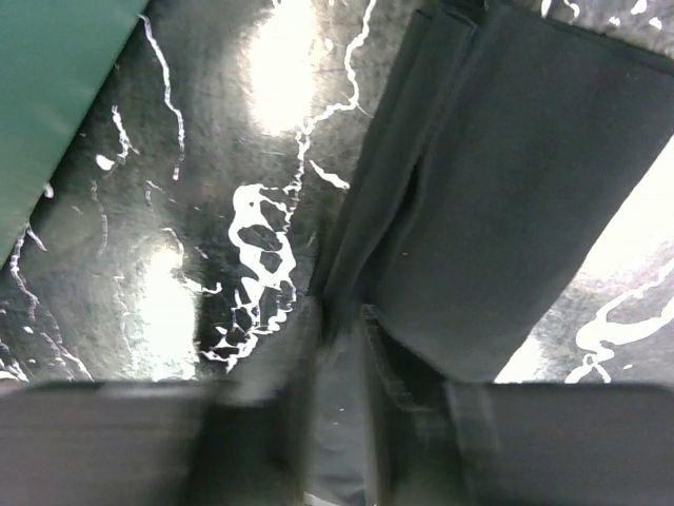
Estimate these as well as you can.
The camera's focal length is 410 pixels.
Prompt: closer to camera: the spot at pixel <76, 234> or the spot at pixel <293, 28>?
Response: spot at pixel <293, 28>

Prompt: From where this photo was taken, how far away is the spot at pixel <508, 309> in centimetres? Leave out the unit.
Response: 14.1

Prompt: How far do you reckon the spot at pixel <643, 61> is from the spot at pixel <293, 28> in centimetres? Leave out the unit.
Response: 8.7

Prompt: the depth at the spot at pixel <131, 60> in centimetres? Leave out the unit.
Response: 12.5

